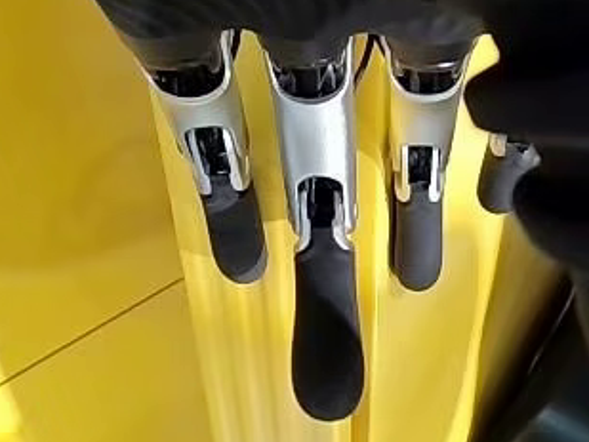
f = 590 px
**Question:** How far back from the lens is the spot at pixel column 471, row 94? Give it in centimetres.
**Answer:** 6.7 cm

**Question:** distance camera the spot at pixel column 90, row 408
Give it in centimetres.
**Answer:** 55.9 cm

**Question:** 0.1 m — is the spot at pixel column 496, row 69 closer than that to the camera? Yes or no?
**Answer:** Yes

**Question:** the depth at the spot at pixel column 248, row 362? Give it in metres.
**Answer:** 0.172 m

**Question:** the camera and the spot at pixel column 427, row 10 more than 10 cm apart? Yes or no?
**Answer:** No

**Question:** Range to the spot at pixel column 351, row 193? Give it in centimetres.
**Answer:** 12.7 cm

